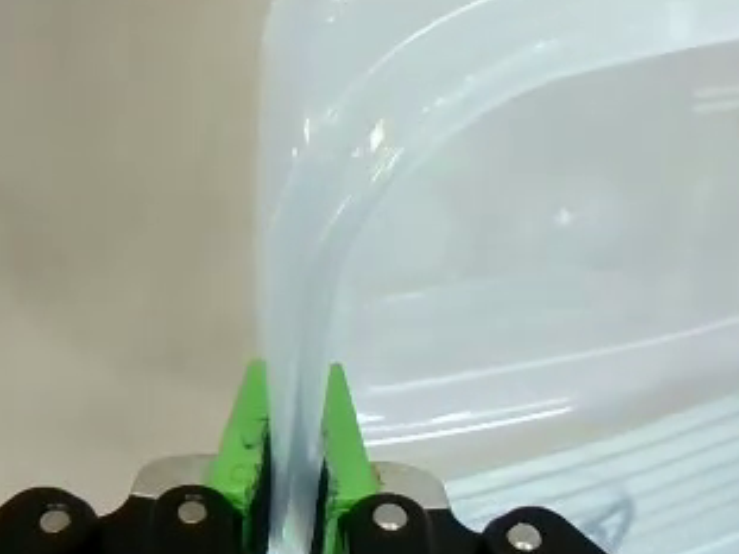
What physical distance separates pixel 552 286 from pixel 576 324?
21 millimetres

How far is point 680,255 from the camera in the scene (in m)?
0.281

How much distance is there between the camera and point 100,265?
0.232 metres

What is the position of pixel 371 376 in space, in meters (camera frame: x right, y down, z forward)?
(0.001, 0.031, 0.266)

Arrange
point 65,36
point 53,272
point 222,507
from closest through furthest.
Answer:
point 222,507
point 65,36
point 53,272

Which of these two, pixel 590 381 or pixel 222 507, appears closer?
pixel 222 507

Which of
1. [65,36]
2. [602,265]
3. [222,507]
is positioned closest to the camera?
[222,507]

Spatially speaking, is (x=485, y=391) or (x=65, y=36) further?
(x=485, y=391)

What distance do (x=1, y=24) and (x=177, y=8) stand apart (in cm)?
4.3

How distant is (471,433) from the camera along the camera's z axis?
29.0 centimetres

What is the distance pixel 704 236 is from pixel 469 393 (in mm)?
96

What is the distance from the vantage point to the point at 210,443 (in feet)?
0.929

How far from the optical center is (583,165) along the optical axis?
24.8 cm

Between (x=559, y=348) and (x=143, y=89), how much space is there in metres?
0.160

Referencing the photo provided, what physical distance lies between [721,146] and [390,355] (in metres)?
0.125

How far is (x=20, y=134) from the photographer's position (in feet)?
0.667

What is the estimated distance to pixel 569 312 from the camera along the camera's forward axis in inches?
10.95

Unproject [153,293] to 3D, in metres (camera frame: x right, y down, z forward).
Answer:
(-0.062, 0.005, 0.242)

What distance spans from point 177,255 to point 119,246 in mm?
17

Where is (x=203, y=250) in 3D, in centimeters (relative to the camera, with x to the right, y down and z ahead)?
(-4.7, -0.7, 23.9)

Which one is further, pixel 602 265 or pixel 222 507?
pixel 602 265

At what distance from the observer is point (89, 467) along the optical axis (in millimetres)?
275

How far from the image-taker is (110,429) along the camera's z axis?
0.878 ft
